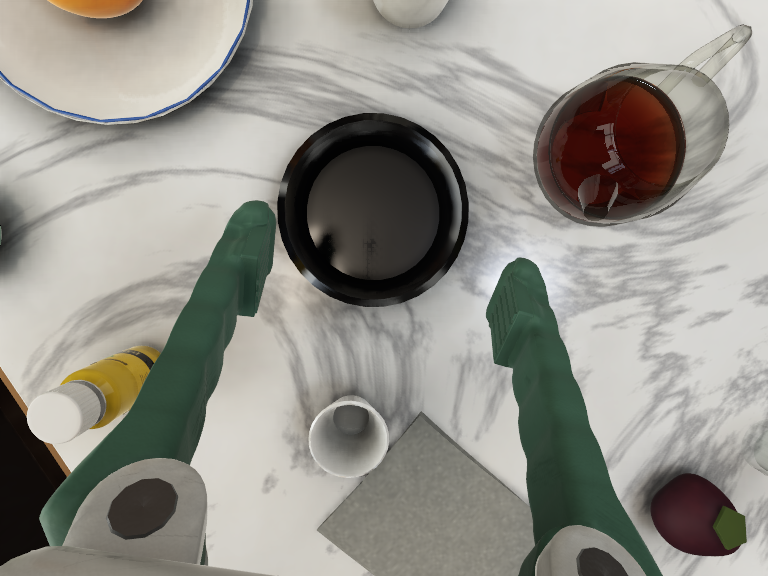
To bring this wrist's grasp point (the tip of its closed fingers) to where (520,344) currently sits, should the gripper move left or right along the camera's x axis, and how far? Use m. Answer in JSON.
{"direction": "right", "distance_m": 0.047}

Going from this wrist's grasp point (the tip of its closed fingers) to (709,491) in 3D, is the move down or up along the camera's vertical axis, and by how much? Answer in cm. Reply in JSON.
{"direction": "down", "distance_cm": 16.3}

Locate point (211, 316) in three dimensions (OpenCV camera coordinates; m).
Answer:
(-0.045, 0.007, 0.108)

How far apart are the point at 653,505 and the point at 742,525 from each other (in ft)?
0.176

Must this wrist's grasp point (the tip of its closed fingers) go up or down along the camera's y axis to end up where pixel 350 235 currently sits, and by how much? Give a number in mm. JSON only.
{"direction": "up", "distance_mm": 29}

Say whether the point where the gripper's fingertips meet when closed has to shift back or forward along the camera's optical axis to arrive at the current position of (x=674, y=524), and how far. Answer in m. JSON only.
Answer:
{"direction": "forward", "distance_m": 0.131}

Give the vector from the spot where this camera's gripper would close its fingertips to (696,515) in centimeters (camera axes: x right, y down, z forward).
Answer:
(22.8, 17.7, 12.4)

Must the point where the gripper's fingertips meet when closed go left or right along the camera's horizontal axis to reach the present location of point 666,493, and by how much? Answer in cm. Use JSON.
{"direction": "right", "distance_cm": 22.0}

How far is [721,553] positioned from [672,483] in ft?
0.163

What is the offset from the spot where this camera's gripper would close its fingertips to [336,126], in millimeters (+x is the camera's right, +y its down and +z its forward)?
(-33, -97, 95)

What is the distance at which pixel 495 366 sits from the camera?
1.065 feet

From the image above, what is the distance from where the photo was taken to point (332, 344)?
31.8cm

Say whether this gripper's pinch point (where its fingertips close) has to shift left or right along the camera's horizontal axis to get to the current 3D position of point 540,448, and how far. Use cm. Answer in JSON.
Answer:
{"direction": "right", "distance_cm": 3.9}

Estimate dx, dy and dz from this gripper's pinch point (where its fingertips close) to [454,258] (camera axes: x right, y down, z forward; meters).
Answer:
(0.048, -0.011, 0.109)

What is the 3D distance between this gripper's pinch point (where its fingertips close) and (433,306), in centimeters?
14.8

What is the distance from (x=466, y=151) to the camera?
0.307m

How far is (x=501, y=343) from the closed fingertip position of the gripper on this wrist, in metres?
0.058

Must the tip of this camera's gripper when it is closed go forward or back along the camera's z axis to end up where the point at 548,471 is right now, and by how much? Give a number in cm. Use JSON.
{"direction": "back", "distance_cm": 7.9}

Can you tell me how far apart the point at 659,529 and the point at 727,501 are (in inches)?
2.07

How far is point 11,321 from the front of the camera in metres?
0.306
